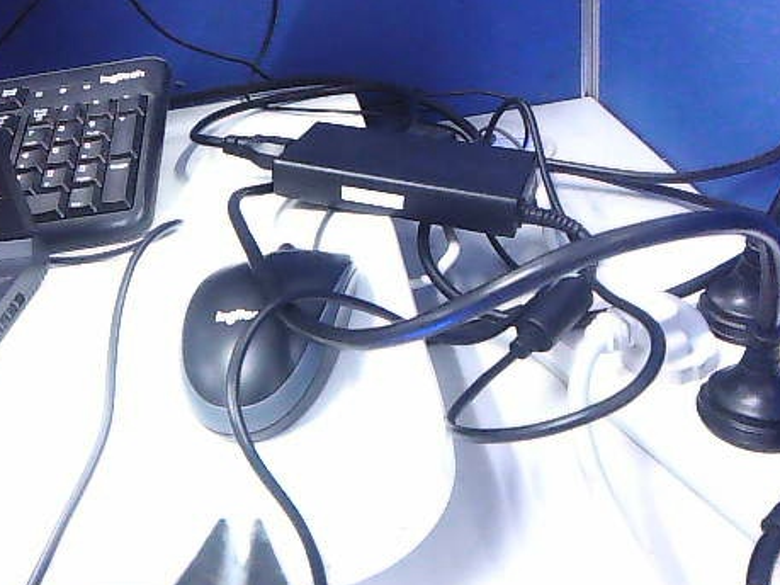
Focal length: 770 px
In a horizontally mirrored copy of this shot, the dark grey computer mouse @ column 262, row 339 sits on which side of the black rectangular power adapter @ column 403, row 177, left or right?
right
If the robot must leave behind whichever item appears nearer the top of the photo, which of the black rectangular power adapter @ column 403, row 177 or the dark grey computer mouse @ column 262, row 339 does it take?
the dark grey computer mouse
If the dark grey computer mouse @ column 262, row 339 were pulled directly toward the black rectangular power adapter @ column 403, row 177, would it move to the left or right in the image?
right
